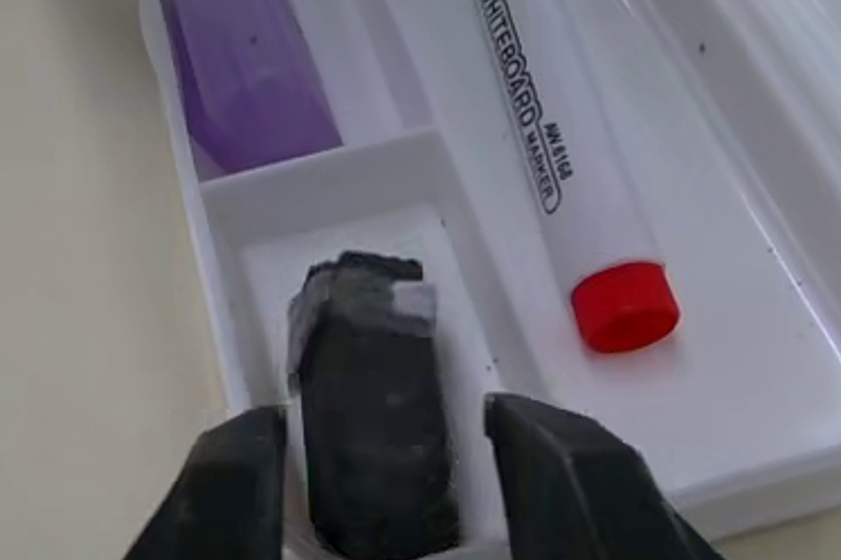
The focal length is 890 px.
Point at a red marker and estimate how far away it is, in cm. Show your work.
Position in the image: (592, 223)
Endpoints: (502, 86), (582, 56)
Size in pixels = √((582 − 502)² + (86 − 56)²) = 85 px
True size ≈ 1.3 cm
Distance from the camera = focal length × true size ÷ size in pixels = 890 × 1.3 ÷ 85 = 13.6 cm
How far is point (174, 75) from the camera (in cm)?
15.1
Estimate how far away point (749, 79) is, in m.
0.14
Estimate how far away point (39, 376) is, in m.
0.14
